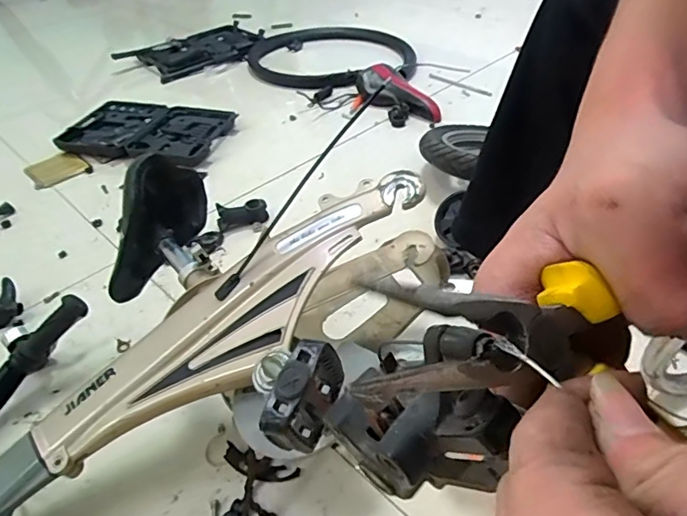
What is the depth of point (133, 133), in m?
1.240
